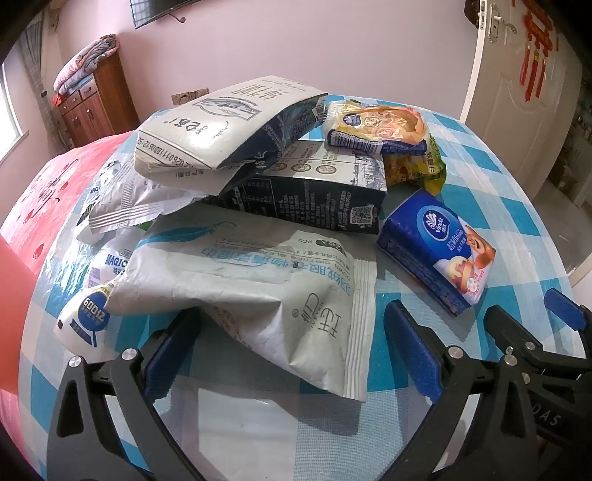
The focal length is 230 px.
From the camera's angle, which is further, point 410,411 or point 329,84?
point 329,84

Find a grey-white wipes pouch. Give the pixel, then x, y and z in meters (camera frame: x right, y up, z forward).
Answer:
(259, 289), at (-0.011, -0.016, 0.075)

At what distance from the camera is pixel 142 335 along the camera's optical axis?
104mm

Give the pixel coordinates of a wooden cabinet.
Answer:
[93, 107]

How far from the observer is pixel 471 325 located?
0.336 feet

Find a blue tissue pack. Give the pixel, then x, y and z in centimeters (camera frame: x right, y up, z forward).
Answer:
(440, 248), at (8.2, -0.4, 10.7)

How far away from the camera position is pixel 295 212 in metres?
0.14

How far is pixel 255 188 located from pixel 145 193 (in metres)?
0.06

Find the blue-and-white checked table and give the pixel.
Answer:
(492, 178)

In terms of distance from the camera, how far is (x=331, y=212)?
0.421ft

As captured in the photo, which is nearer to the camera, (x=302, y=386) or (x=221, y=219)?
(x=302, y=386)

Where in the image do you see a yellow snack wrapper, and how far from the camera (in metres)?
[377, 126], 0.136 metres

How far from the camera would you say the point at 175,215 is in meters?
0.12

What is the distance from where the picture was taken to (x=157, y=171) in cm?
8.4

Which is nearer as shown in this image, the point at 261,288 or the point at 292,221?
the point at 261,288

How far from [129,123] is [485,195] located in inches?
86.92

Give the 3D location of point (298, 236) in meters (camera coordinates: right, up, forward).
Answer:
(0.003, 0.002, 0.120)

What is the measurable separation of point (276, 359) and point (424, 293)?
98 millimetres

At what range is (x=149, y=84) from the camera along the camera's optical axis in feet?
3.86

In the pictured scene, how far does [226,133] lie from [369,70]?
131.3 cm

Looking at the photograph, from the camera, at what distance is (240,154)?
9.1cm

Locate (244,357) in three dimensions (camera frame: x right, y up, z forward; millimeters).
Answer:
(-24, -58, 101)

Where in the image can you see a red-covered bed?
(48,192)
